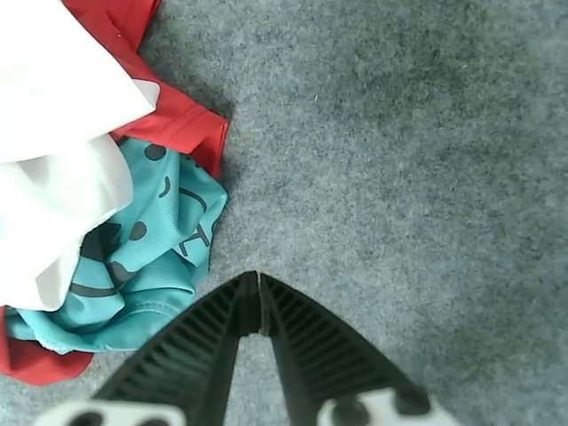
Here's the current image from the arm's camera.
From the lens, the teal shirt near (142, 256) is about 18.4 cm away.
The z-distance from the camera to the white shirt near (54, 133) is 16.8 cm.
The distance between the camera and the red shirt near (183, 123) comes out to 18.6 cm.
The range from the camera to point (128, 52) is 20.5 cm.
